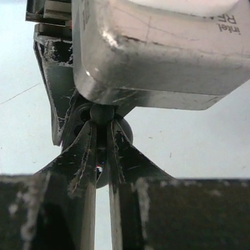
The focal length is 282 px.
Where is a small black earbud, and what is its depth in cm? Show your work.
Position in the image: (101, 115)
Edge pixels: (90, 113), (112, 116)
Size in pixels = √((112 - 90)² + (116 - 113)²) = 22 px
True size ≈ 1.2 cm
Distance from the camera = focal length · true size / size in pixels = 282 · 1.2 / 22 = 15.4 cm
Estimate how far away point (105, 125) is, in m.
0.138
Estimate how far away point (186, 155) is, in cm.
40.4
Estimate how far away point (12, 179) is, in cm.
3.4
